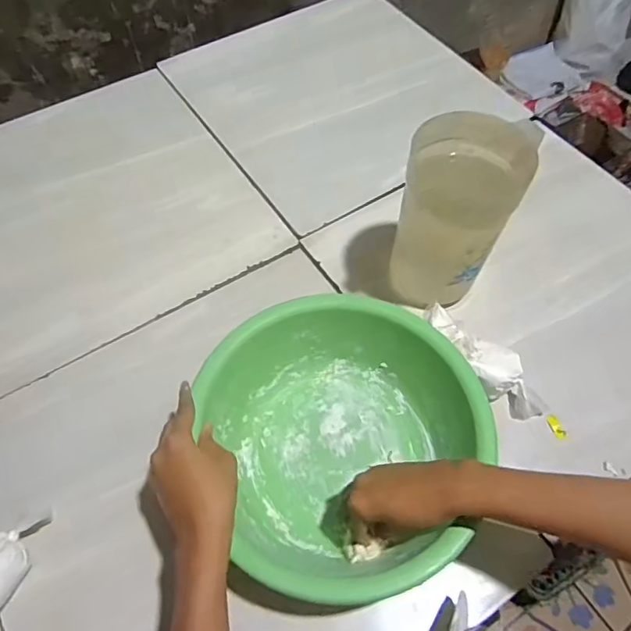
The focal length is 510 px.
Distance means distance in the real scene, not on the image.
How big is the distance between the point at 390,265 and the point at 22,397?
19.31 inches

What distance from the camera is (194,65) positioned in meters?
0.963

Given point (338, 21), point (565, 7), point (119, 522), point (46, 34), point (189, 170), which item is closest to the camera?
point (119, 522)

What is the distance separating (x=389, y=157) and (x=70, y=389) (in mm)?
534

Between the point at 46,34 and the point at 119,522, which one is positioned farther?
the point at 46,34

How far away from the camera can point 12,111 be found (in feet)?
3.887

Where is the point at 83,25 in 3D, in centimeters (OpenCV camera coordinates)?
(-52.1, -65.3, 114.3)

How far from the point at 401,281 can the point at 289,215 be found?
20.5cm

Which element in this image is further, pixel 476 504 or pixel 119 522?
pixel 119 522

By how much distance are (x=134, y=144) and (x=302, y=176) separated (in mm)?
283

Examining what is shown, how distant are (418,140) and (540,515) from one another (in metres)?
0.379

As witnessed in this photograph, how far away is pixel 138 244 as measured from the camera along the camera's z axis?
0.739m

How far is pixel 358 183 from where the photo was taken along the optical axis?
0.763 meters

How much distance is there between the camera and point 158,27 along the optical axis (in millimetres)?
1228

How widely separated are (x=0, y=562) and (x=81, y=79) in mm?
1120

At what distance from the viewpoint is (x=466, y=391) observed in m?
0.516

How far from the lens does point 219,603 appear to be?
0.394 meters

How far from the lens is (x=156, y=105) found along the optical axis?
0.887m

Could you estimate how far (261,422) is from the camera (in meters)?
0.597

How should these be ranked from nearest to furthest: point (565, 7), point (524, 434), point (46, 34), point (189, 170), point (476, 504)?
point (476, 504)
point (524, 434)
point (189, 170)
point (46, 34)
point (565, 7)

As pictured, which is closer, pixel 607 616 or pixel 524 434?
pixel 524 434

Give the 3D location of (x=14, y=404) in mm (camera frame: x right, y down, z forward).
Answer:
(-353, 105, 596)

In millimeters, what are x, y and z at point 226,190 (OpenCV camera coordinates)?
(-138, -195, 793)
